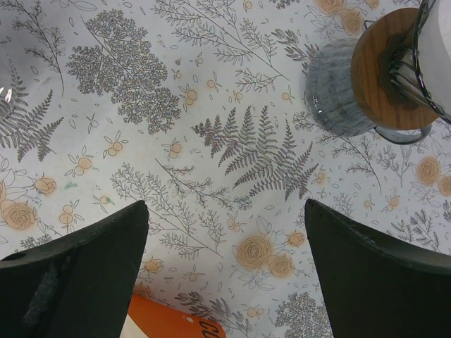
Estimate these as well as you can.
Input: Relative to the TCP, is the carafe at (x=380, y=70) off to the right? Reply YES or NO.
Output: YES
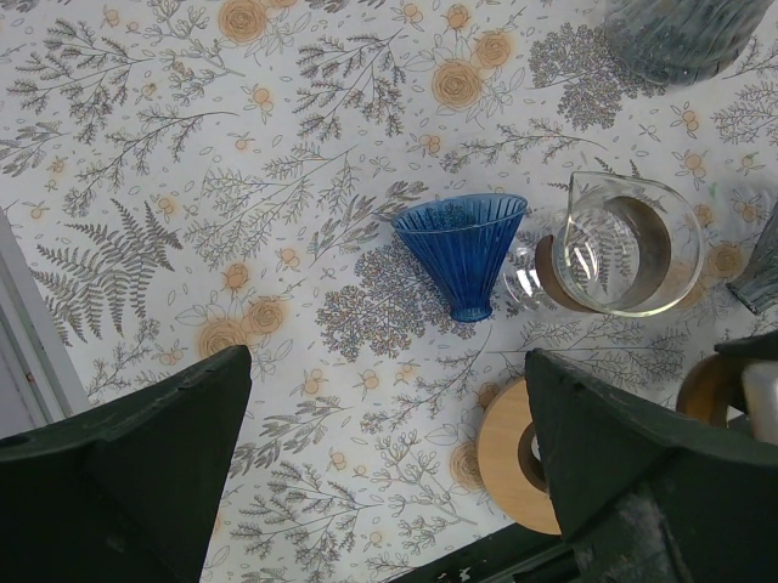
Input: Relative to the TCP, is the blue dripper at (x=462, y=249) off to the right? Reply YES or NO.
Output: YES
